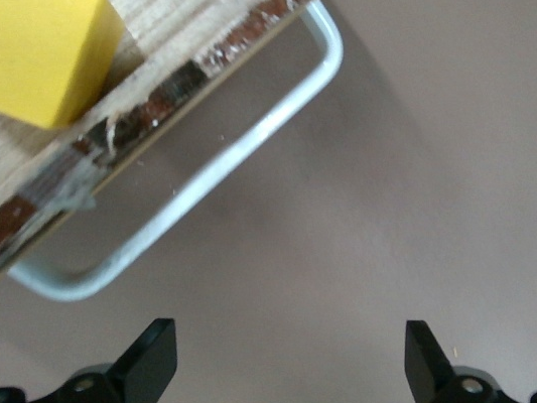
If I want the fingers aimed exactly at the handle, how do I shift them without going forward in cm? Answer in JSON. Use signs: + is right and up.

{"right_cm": -11.3, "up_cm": 2.5}

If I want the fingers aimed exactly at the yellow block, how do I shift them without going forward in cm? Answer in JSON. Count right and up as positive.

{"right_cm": -7.2, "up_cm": 11.9}

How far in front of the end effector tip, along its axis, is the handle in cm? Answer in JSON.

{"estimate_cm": 1.2}

